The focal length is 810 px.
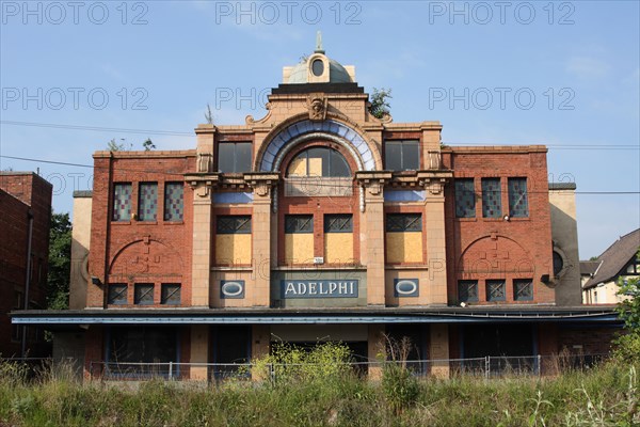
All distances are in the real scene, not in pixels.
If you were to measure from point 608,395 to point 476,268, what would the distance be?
14.9 meters

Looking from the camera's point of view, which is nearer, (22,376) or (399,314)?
(22,376)

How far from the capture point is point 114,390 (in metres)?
23.4

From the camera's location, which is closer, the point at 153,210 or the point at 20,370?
the point at 20,370

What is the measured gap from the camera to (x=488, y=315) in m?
33.4

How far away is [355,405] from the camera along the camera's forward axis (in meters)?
22.4

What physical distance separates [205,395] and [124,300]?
586 inches

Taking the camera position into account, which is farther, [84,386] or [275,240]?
[275,240]

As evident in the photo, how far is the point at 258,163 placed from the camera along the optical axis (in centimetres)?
3697

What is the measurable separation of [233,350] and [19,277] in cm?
1233

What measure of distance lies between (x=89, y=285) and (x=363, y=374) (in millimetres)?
14660

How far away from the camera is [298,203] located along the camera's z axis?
3697 cm

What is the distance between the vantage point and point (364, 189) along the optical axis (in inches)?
1443

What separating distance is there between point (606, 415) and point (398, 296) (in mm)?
21153

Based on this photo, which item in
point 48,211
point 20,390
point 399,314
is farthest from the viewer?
point 48,211

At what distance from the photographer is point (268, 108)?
37969mm

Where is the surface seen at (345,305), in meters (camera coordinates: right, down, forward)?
(1.10, 4.04, 35.66)

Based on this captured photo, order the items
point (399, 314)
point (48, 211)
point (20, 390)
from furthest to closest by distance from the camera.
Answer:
point (48, 211) > point (399, 314) > point (20, 390)

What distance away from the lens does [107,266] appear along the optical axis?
3675cm

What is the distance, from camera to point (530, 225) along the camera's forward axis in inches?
1454

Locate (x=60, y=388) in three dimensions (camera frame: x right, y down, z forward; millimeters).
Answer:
(-7276, 4885, 22797)

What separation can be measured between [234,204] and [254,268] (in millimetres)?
3324

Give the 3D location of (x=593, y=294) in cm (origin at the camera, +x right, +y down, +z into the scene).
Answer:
(2120, 624, 6306)
